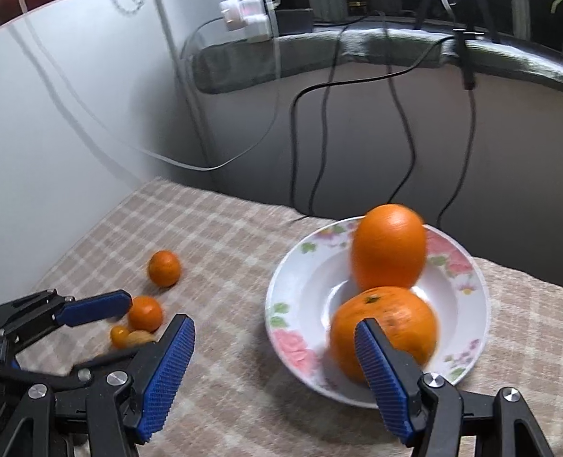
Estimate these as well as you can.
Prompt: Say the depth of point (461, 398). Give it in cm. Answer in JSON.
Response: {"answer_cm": 6.0}

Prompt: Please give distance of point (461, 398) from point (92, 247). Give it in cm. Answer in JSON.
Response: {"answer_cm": 46.5}

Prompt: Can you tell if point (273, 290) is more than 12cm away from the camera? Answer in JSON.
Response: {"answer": true}

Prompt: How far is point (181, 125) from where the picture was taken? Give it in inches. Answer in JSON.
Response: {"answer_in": 21.1}

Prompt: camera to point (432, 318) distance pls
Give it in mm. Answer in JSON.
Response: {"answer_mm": 153}

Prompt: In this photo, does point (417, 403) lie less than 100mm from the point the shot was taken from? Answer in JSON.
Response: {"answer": true}

